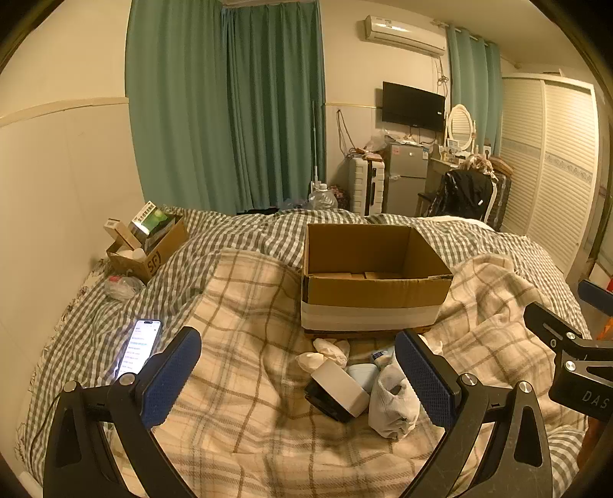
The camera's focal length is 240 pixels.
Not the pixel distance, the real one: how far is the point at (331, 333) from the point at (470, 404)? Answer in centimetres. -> About 28.8 centimetres.
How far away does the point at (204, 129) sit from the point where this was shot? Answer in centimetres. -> About 140.2 centimetres.
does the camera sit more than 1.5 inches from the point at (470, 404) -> Yes.
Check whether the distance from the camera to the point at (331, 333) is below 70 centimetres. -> Yes.
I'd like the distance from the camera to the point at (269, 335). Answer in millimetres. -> About 342 millimetres.
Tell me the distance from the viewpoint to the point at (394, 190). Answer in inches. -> About 77.2 inches.
